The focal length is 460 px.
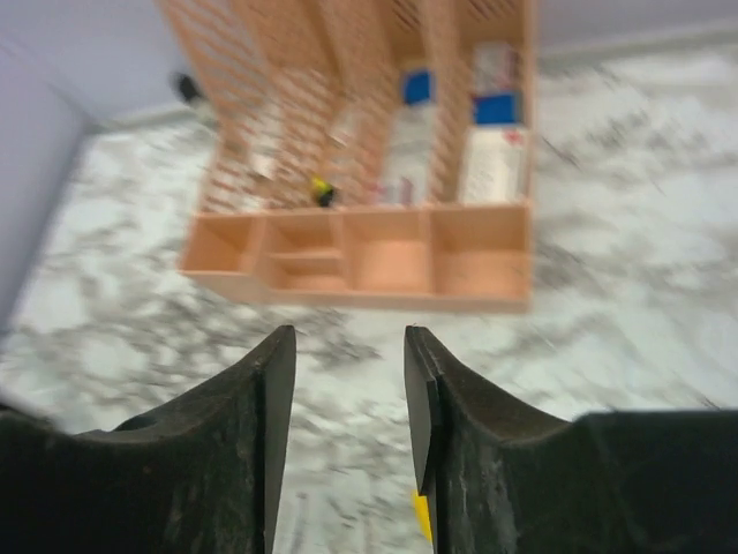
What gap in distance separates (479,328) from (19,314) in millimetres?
580

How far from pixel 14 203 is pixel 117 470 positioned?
2.656 ft

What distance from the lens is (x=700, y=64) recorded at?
41.0 centimetres

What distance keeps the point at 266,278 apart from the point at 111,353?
24.2cm

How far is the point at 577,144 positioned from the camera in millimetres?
421

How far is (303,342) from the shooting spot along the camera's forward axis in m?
0.442

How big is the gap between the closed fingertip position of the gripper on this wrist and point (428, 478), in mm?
61

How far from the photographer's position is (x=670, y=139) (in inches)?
15.59

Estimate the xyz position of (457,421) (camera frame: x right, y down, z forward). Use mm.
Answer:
(15, 24, 78)

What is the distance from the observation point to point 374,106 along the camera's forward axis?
494 mm

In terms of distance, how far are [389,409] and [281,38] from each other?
0.416 metres

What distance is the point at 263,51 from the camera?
475mm

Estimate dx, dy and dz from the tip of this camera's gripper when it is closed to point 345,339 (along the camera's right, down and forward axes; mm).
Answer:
(-17, 39, 279)

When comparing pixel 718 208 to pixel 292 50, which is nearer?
pixel 718 208

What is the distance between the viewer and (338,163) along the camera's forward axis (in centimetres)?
48.4

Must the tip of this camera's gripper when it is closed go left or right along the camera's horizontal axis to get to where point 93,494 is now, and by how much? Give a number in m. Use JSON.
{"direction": "left", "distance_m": 0.018}

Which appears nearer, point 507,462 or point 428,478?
point 507,462

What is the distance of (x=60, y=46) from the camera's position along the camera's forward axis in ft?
1.991

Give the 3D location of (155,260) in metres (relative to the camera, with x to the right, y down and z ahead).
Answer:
(-0.257, -0.022, 0.537)

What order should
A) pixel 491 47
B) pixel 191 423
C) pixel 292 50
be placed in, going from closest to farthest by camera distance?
pixel 191 423 → pixel 491 47 → pixel 292 50

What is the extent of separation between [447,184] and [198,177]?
0.322 metres

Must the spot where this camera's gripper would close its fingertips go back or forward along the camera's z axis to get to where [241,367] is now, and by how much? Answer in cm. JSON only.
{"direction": "back", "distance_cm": 4.4}

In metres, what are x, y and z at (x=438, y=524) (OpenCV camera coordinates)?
(0.013, 0.046, 0.084)

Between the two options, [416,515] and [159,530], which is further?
[416,515]

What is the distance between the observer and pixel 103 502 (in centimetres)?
4.1

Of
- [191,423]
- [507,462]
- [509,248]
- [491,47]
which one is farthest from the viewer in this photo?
[491,47]

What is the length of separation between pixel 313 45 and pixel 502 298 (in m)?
0.387
